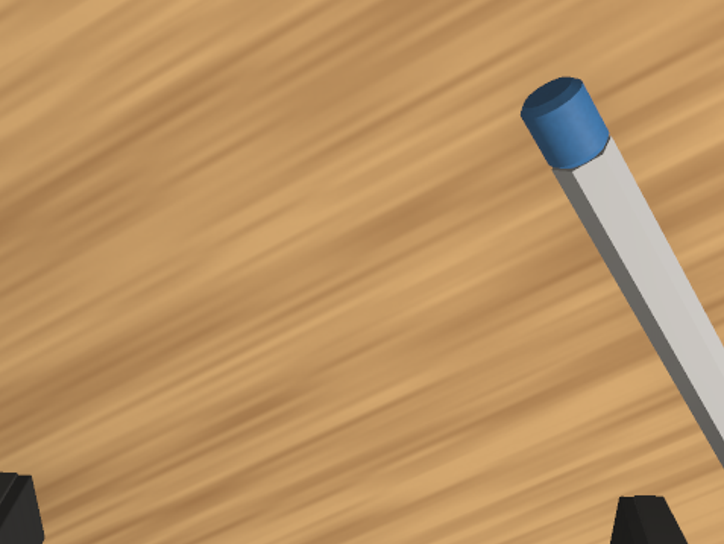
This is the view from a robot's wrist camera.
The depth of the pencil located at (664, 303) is 118mm.
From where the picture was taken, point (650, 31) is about 109mm away.
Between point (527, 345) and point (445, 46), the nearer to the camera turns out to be point (445, 46).
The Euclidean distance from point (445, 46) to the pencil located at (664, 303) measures 47mm.
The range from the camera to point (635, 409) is 137mm.
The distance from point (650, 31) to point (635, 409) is 61mm.
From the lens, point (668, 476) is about 144mm away.
